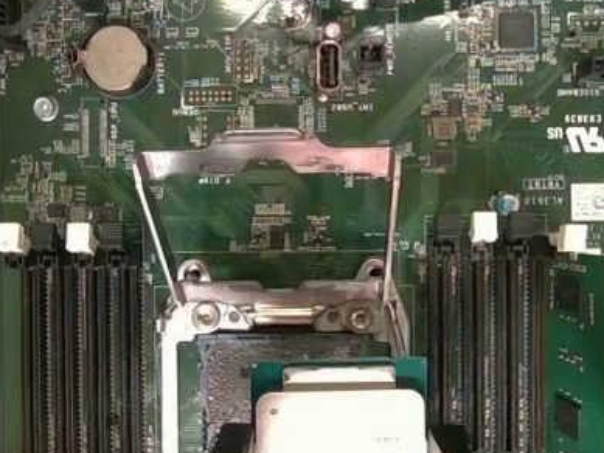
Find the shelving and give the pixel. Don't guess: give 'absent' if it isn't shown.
absent
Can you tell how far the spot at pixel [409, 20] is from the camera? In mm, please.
187
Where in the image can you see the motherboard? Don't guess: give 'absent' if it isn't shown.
[511, 109]
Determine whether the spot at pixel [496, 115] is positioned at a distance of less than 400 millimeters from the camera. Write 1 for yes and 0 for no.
1
